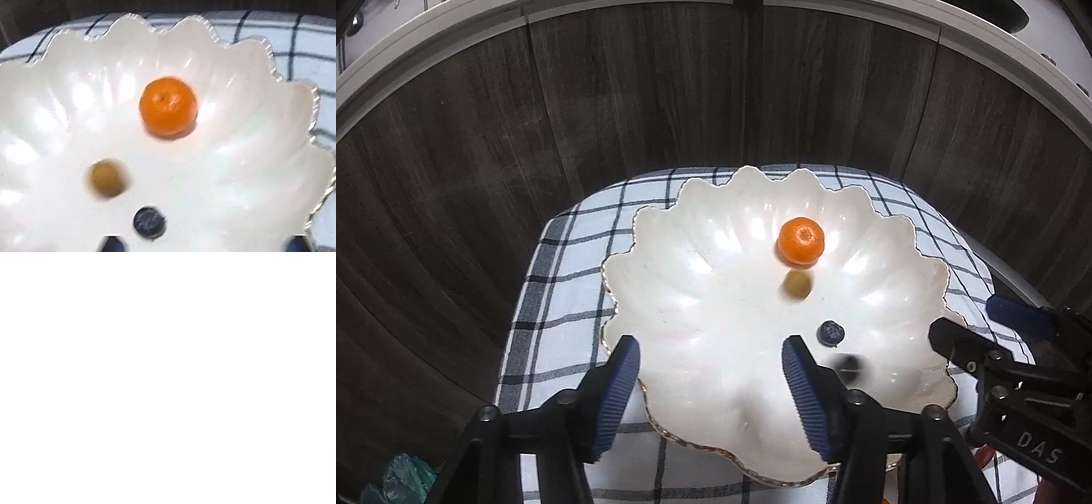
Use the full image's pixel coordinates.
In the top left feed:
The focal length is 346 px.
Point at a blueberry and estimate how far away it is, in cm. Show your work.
Location: (149, 222)
Opposite edges: (137, 211), (161, 235)
Span in pixels = √((161 - 137)² + (235 - 211)²) = 34 px
Physical span ≈ 2.3 cm
Depth = focal length · physical span / span in pixels = 346 · 2.3 / 34 = 23.4 cm
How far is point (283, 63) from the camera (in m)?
0.340
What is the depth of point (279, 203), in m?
0.212
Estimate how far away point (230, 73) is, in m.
0.270
